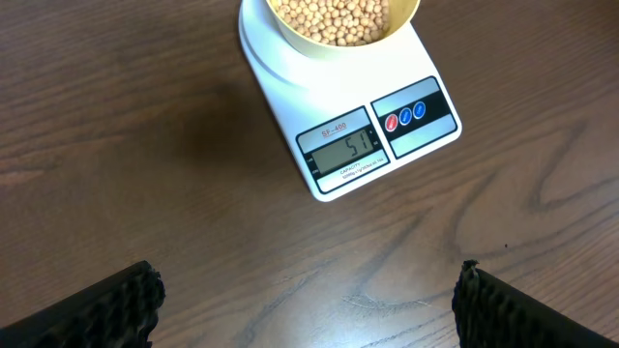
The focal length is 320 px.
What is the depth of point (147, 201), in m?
0.267
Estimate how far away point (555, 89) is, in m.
0.318
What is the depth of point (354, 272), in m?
0.271
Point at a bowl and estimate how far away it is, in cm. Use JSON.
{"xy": [304, 43], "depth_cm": 22.7}
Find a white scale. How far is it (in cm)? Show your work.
Position in the image: (364, 110)
Endpoints: (271, 107), (418, 38)
Size in pixels = √((418 − 271)² + (107 − 38)²) = 162 px
Real size ≈ 15.1 cm
Distance = focal length × real size ÷ size in pixels = 320 × 15.1 ÷ 162 = 29.8 cm
